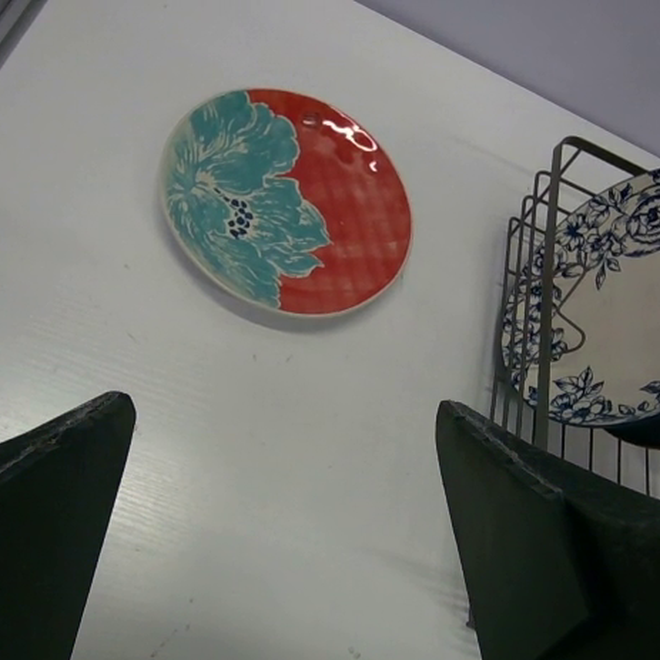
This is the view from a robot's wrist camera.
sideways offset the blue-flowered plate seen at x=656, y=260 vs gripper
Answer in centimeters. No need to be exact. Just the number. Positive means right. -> 26
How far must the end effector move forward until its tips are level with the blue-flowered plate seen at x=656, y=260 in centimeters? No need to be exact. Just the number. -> 23
